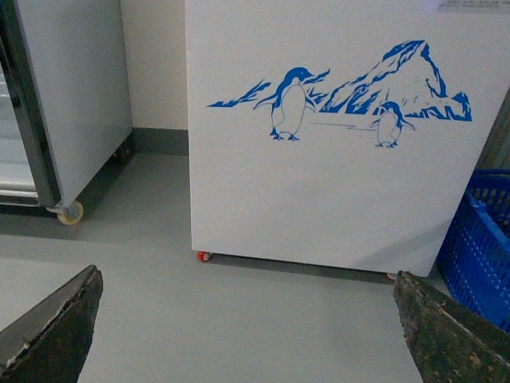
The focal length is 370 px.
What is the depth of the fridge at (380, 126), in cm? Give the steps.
Physical span ≈ 50.1 cm
Endpoints: (189, 126), (491, 126)
Span in the image = 491 - 189 = 302 px
Depth = focal length × physical span / span in the image = 370 × 50.1 / 302 = 61.4 cm
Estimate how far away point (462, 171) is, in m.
0.640
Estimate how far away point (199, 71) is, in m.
0.619
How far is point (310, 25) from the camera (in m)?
0.567
